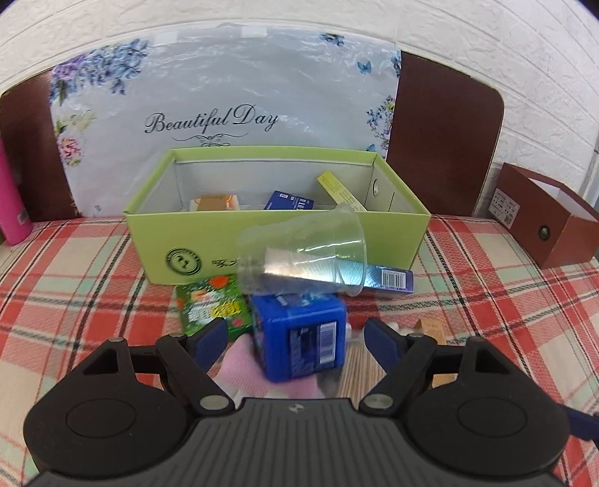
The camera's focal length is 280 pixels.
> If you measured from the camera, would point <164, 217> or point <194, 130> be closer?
point <164, 217>
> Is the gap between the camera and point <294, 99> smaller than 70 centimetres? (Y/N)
Y
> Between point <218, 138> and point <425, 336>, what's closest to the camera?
point <425, 336>
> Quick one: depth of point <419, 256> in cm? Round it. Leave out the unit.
33
